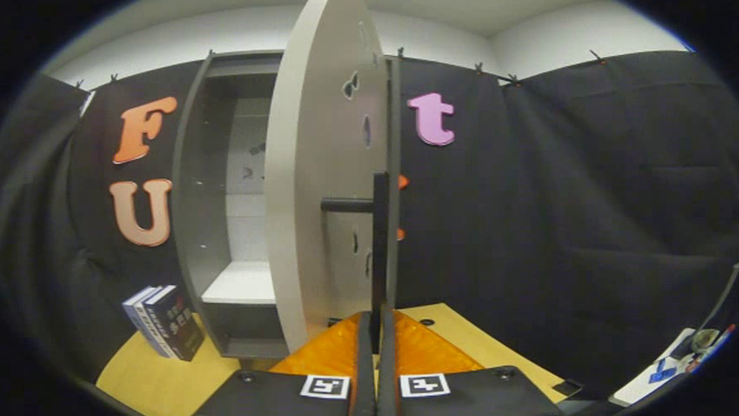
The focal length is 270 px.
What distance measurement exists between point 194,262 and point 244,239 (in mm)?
282

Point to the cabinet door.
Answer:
[309, 185]

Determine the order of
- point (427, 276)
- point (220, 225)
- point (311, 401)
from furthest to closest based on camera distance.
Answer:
point (427, 276) > point (220, 225) > point (311, 401)

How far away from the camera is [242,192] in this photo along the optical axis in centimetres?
74.3

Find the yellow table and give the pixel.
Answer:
(159,386)

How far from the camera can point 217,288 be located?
507 millimetres

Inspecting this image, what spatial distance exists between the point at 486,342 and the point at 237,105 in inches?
45.42

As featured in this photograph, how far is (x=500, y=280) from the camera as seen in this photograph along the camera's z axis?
3.630 feet

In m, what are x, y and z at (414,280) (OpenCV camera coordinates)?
(0.181, 0.332, 1.054)

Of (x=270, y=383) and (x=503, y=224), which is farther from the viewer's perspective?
(x=503, y=224)

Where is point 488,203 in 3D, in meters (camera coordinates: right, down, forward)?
(0.495, -0.026, 1.070)

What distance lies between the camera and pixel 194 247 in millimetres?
474

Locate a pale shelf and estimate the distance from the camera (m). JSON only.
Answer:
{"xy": [242, 281], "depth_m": 0.571}

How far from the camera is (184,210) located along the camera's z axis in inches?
17.26

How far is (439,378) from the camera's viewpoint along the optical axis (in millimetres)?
65

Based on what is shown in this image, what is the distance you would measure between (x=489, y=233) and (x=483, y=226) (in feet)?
0.16

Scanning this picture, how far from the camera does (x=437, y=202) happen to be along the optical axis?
3.407ft

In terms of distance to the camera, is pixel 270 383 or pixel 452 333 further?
pixel 452 333

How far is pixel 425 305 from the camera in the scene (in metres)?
1.07

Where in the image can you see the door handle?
(381,244)

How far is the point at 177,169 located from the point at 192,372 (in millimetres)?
622
